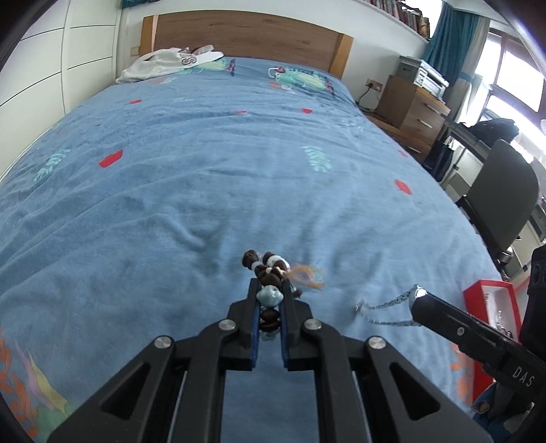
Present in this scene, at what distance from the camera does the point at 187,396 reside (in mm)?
41

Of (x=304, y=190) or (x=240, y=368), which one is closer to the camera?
(x=240, y=368)

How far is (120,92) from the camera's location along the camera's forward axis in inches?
21.75

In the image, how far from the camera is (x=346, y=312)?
0.169 m

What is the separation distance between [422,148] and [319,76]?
1130 mm

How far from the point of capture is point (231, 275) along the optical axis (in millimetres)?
173

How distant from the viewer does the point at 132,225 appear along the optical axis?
0.593ft

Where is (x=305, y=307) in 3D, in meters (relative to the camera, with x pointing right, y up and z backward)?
(0.017, -0.037, -0.094)

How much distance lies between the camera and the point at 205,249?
18.4 cm

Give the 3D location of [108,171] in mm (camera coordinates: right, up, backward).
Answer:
(-229, 82, -222)

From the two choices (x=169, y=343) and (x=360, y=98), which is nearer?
(x=169, y=343)

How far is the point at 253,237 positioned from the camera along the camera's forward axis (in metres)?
0.204

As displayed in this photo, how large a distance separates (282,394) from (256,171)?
0.848 ft

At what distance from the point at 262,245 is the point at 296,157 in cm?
20.2

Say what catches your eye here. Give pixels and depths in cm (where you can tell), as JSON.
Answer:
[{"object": "white garment", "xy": [170, 63], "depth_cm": 76.2}, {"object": "blue bedspread", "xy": [204, 163], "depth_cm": 26.9}, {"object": "red jewelry box", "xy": [491, 306]}, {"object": "dark chair", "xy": [502, 194]}, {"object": "nightstand", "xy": [409, 105], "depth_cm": 111.9}, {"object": "wooden headboard", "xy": [246, 34]}]

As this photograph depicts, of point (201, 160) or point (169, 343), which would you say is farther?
point (201, 160)

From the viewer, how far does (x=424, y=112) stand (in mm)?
1129
